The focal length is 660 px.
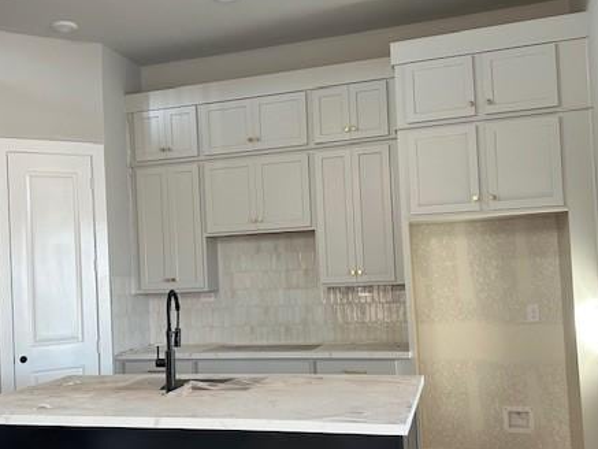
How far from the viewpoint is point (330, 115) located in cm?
447

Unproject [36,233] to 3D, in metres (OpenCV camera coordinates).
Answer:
(-1.72, 0.06, 4.25)

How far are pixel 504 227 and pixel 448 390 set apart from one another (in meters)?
1.15

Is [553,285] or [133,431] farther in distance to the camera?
[553,285]

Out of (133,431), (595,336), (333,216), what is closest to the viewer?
(133,431)

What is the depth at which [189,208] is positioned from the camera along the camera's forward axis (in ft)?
15.5

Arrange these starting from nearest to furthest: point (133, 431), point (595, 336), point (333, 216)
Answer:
1. point (133, 431)
2. point (595, 336)
3. point (333, 216)

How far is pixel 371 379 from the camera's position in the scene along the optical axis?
2.92m

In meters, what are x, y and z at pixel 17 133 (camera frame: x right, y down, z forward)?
(-1.85, -0.60, 4.28)

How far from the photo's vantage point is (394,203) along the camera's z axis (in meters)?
4.32

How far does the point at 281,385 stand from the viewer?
2.84 meters

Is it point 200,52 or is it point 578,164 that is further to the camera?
point 200,52

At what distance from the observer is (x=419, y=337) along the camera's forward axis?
15.0 ft

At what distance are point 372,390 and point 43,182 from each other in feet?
9.08

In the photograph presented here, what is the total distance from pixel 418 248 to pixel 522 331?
2.83 ft

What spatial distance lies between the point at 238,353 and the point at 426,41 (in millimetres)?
2249

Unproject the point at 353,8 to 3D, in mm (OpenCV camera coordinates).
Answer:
(345, -1374, 4344)

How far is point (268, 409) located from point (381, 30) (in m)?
3.20

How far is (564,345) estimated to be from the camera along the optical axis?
434 cm

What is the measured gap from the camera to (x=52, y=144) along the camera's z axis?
4.39m

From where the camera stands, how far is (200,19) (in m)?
4.36

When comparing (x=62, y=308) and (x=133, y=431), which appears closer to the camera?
(x=133, y=431)

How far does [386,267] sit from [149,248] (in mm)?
1722
